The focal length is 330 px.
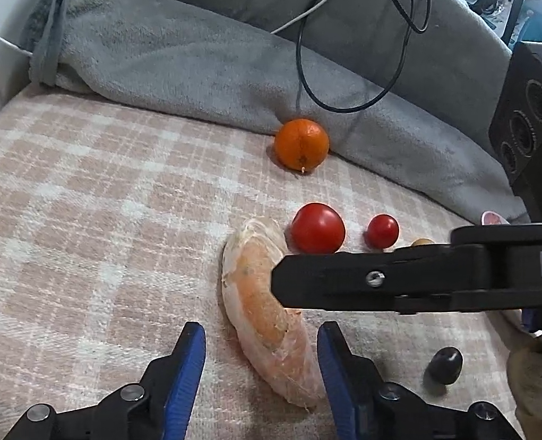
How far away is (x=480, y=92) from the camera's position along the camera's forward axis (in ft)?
0.960

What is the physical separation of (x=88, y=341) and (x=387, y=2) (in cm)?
32.8

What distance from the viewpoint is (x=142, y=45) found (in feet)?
0.688

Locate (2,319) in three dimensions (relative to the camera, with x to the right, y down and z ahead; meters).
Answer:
(-0.113, 0.039, 0.098)

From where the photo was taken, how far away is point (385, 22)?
24.8cm

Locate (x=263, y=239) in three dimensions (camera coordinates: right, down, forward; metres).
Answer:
(-0.004, 0.010, 0.160)

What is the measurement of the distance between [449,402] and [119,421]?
0.661 feet

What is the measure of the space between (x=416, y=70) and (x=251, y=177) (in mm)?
211

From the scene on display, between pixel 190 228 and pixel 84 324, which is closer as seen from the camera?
pixel 84 324

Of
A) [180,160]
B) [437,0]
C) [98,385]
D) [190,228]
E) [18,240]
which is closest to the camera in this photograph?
[98,385]

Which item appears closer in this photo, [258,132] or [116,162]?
[116,162]

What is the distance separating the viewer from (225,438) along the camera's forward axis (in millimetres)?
109

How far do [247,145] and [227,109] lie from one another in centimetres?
3.3

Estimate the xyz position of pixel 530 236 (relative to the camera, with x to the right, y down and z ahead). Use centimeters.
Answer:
(5.8, 0.2, 5.6)

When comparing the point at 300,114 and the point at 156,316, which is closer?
the point at 156,316

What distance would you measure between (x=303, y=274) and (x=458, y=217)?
1.071 feet

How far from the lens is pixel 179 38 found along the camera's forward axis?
0.222 meters

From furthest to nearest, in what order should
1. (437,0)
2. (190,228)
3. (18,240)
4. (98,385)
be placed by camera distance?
1. (437,0)
2. (190,228)
3. (18,240)
4. (98,385)

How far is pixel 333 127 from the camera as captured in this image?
270 millimetres

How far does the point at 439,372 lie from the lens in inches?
6.62

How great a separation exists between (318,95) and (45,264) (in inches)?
9.03

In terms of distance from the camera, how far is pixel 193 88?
0.751 ft

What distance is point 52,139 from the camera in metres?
0.170
